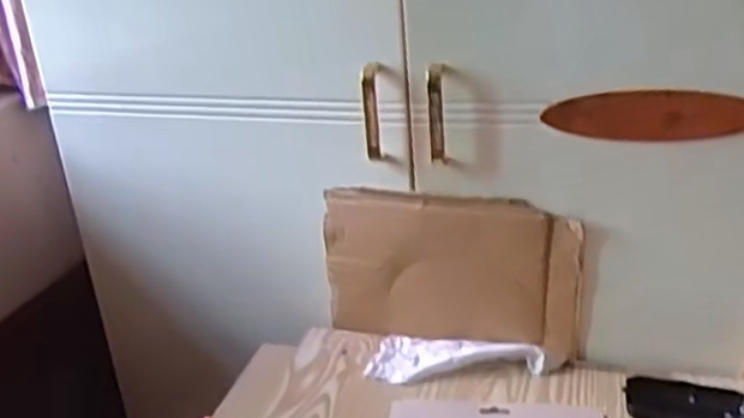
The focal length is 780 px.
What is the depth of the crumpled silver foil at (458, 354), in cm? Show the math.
Edge pixels: (369, 360), (545, 360)
Real span ~ 18.5 cm
Span in the image = 545 - 369 = 176 px
Depth = focal length * real span / span in the image = 780 * 18.5 / 176 = 82.0 cm
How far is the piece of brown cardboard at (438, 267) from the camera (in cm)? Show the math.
Edge pixels: (326, 268), (580, 286)
Real span ~ 27.1 cm
Span in the image = sqrt((580 - 326)**2 + (286 - 268)**2) = 255 px
Depth = focal length * real span / span in the image = 780 * 27.1 / 255 = 82.9 cm
